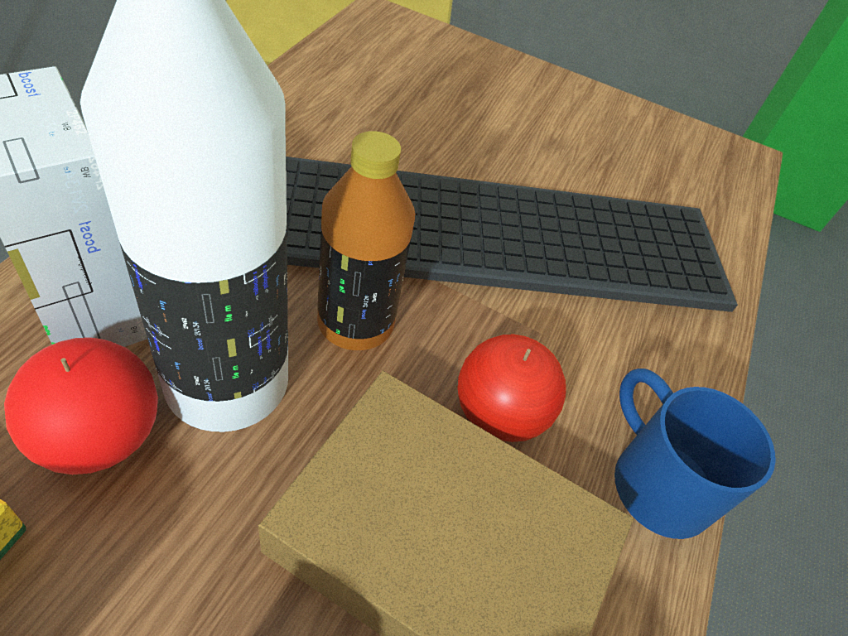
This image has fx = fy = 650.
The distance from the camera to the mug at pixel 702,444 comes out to forty-eight centimetres.
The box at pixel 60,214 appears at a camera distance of thirty-seven centimetres.
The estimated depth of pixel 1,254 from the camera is one hundred thirty-seven centimetres.
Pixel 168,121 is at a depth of twenty-seven centimetres.
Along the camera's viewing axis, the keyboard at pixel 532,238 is sixty centimetres out.
